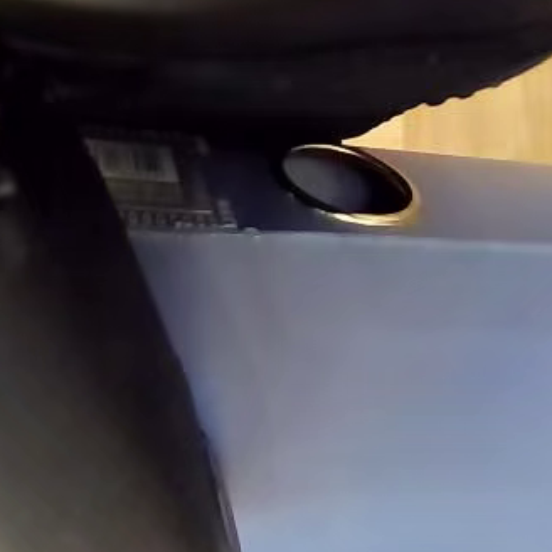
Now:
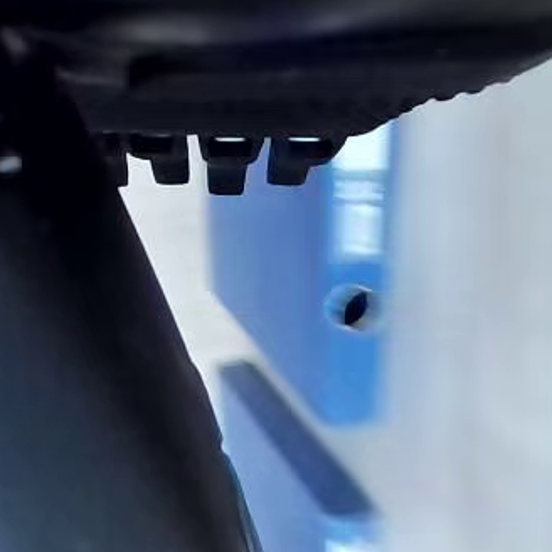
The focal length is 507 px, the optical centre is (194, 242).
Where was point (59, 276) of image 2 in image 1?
on the gripper
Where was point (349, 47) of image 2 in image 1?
on the gripper
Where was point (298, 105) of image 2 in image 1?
on the gripper
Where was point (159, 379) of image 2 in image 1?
on the gripper
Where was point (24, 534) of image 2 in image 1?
on the gripper
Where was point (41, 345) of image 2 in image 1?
on the gripper
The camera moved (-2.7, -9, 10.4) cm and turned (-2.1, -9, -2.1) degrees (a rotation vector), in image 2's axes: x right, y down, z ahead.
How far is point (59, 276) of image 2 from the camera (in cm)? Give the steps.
Match in image 1: it moves with the camera, so can't triangulate
Depth by eye ≈ 5.7 cm
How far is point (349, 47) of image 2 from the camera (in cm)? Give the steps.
Match in image 1: it moves with the camera, so can't triangulate
Depth by eye ≈ 5.6 cm
